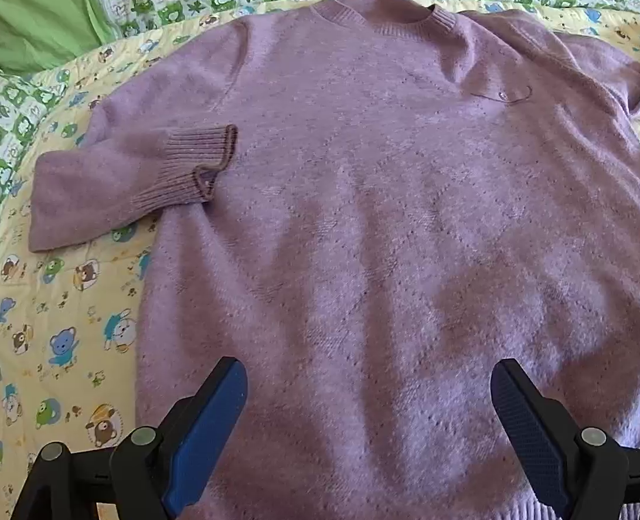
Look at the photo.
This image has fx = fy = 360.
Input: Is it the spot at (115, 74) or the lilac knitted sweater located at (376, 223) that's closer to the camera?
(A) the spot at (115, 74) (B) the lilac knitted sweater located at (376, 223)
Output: B
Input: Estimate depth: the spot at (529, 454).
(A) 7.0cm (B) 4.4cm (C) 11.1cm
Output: A
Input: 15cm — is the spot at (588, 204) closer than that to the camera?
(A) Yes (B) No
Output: B
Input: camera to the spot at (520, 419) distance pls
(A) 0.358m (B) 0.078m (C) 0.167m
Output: B
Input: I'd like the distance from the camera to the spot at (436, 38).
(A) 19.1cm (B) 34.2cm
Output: B
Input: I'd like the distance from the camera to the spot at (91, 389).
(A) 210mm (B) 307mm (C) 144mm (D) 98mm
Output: A
